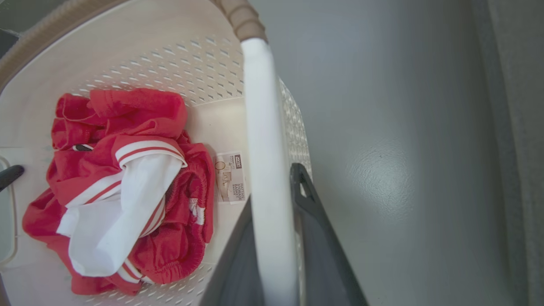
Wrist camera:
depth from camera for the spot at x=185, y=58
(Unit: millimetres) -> 166
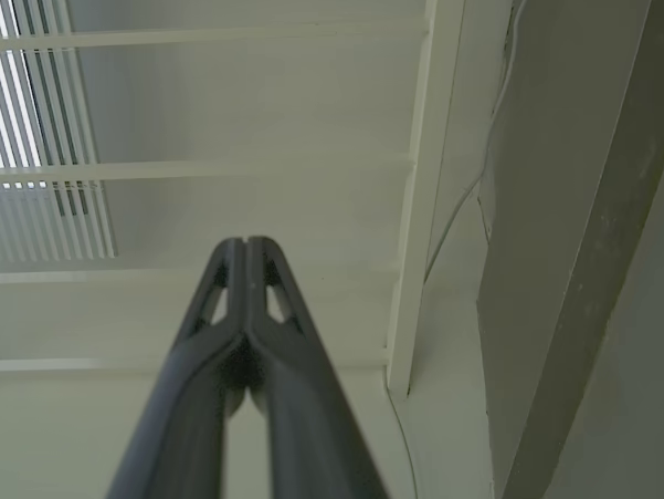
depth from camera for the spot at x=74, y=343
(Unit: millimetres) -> 994
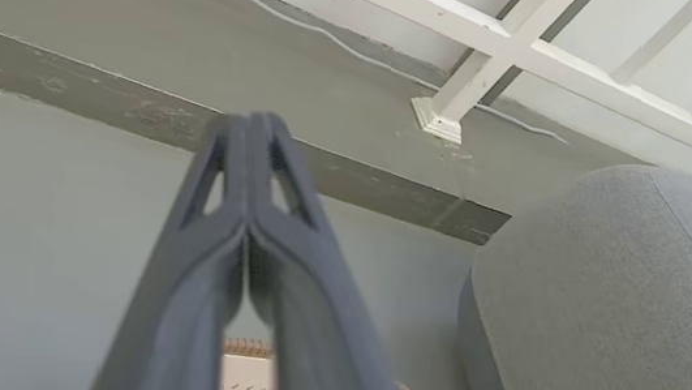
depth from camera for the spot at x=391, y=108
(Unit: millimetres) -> 967
